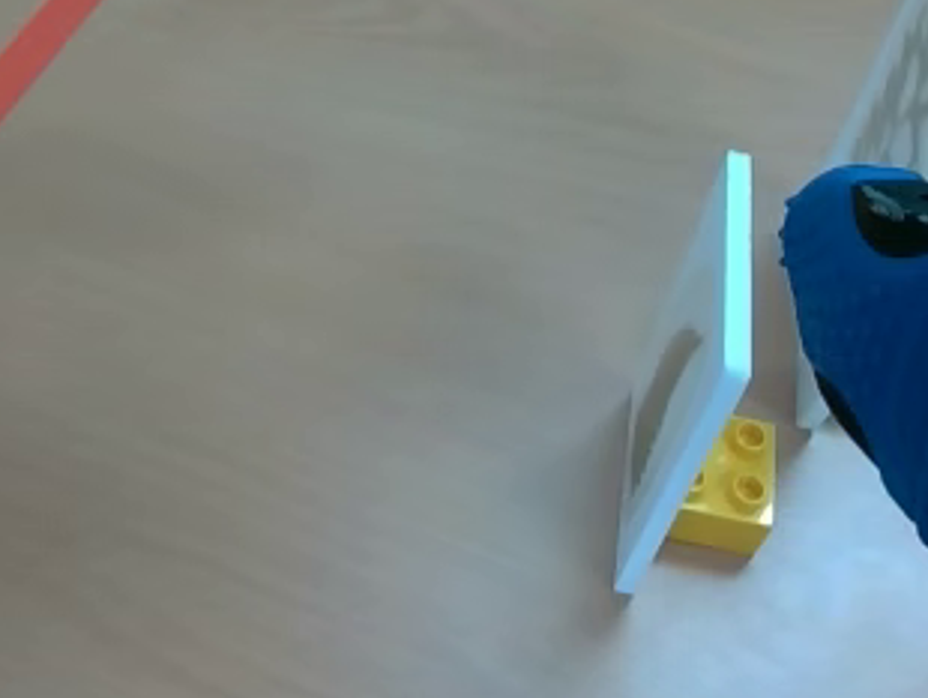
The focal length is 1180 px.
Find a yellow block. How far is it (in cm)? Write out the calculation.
Location: (731, 501)
Edges: (711, 547), (771, 426)
Size in the image = √((771 - 711)² + (547 - 426)²) = 135 px
True size ≈ 3.7 cm
Distance from the camera = focal length · true size / size in the image = 1180 · 3.7 / 135 = 32.3 cm
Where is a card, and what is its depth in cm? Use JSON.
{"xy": [696, 363], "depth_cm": 26.4}
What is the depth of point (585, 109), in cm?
43.6
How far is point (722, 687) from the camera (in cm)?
30.5
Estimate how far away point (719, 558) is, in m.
0.327
